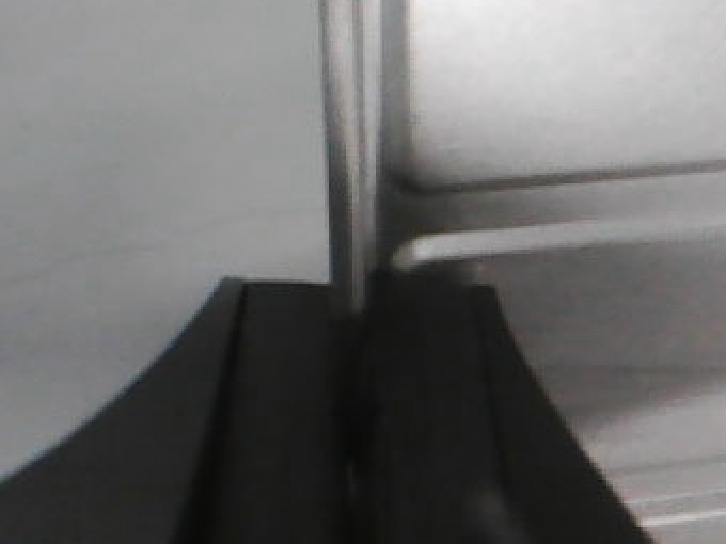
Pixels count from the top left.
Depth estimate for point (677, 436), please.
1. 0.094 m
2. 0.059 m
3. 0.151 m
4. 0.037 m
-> 3
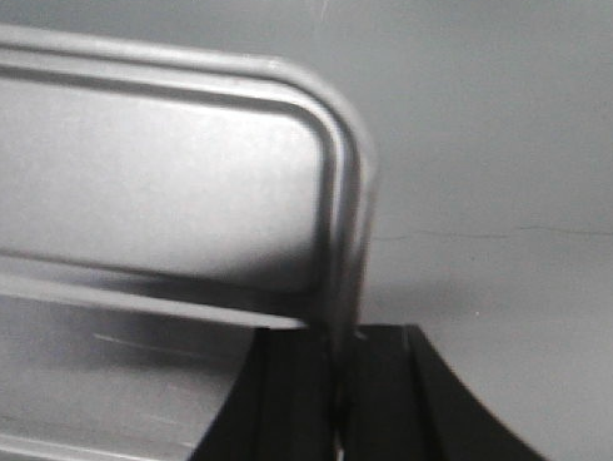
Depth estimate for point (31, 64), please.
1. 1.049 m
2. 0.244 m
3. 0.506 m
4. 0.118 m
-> 4
